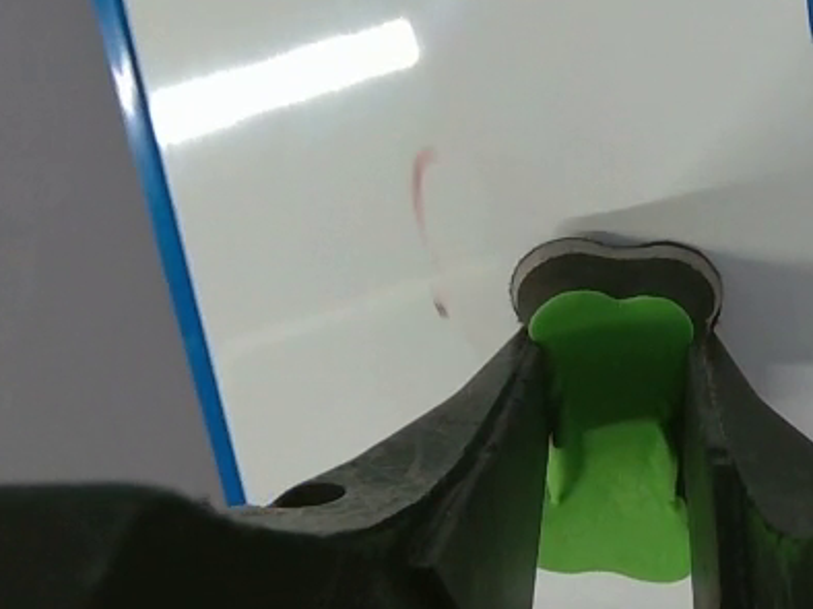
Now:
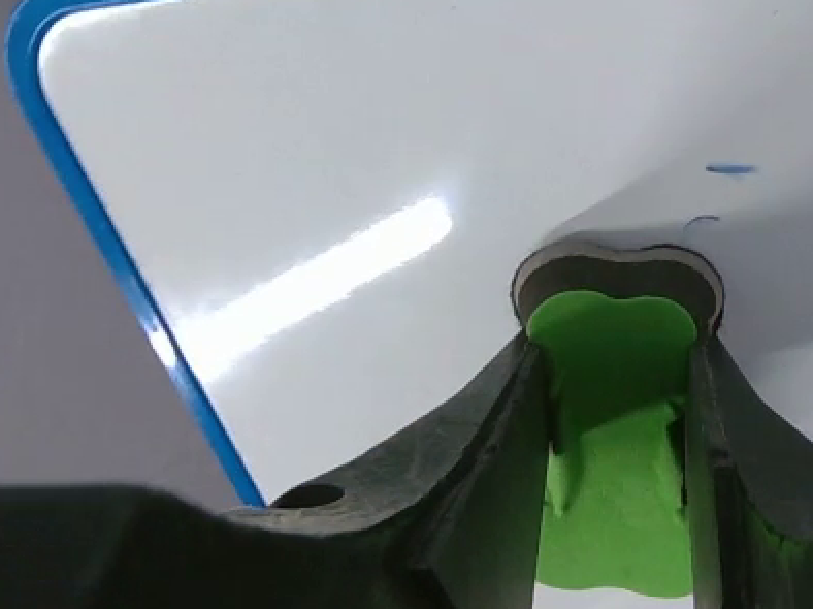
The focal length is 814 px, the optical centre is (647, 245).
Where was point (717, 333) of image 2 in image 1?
on the gripper
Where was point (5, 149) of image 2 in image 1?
out of view
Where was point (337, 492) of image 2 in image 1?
on the gripper
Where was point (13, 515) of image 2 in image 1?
on the gripper
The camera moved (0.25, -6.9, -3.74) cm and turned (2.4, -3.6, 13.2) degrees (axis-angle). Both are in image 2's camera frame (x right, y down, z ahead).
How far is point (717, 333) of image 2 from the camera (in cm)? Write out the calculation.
Same point in image 1: it moves with the camera, so can't triangulate
Depth ≈ 14.3 cm
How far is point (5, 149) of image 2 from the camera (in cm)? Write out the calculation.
Same point in image 1: out of view, so can't triangulate
Depth ≈ 49.8 cm
